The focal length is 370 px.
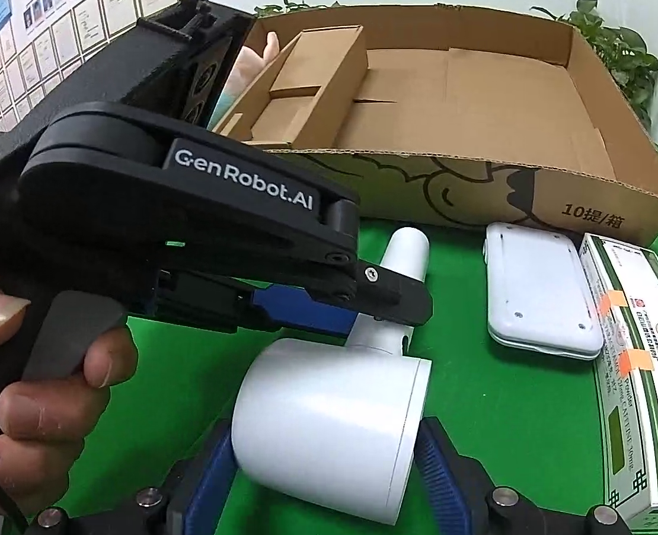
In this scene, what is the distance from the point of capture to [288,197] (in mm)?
86

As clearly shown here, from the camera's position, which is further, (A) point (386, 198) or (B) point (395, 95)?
(B) point (395, 95)

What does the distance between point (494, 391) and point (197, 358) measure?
168 millimetres

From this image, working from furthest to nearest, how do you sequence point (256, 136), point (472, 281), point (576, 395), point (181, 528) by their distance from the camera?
point (256, 136), point (472, 281), point (576, 395), point (181, 528)

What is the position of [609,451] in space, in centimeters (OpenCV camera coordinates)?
(13.3, 7.8, 11.7)

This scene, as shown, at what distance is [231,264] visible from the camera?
94 mm

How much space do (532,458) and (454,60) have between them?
479 millimetres

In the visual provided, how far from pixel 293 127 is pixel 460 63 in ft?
0.984

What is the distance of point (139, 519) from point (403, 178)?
0.751ft

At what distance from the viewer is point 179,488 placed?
2.94 inches

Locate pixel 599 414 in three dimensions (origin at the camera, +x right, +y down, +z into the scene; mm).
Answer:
(140, 68, 139)

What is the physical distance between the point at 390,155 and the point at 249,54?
23.2 centimetres

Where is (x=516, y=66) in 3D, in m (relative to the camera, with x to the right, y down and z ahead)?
(0.249, -0.287, 0.401)

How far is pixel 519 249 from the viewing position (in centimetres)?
20.5

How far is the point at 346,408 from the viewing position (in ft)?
0.345

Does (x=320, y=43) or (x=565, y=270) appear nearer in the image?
(x=565, y=270)

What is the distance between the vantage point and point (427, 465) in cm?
9.4

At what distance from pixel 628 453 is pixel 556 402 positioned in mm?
51

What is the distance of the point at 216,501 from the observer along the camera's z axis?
0.084 m

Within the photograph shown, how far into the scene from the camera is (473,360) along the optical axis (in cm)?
17.6

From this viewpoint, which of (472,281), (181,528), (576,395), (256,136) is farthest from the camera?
(256,136)

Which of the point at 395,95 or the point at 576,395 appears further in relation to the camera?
the point at 395,95

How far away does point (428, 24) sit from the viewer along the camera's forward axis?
0.428 m
